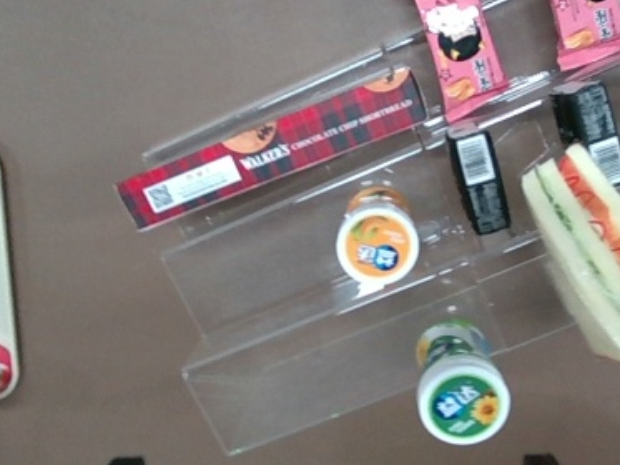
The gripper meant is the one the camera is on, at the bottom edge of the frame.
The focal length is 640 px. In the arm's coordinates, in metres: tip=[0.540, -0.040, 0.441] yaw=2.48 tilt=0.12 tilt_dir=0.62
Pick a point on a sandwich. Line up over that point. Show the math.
Sandwich: at (619, 289)
Where the gripper would land: (381, 220)
Gap right in the picture: about 0.141 m
Gap up in the picture: about -0.032 m
Picture right, in the arm's axes = (cos(yaw), sin(yaw)) = (cos(2.48), sin(2.48)) = (-0.789, 0.614)
Picture up, in the arm's axes = (-sin(yaw), cos(yaw)) = (-0.614, -0.789)
Move = gap right * picture right + gap up * picture up = 0.141 * (-0.789, 0.614) + (-0.032) * (-0.614, -0.789) = (-0.092, 0.112) m
Target = tip + move = (0.540, -0.040) + (-0.092, 0.112) = (0.448, 0.072) m
Length of the move = sqrt((-0.092)^2 + 0.112^2) = 0.145 m
Lined up before the move (within 0.02 m)? 0.145 >= 0.02, so no
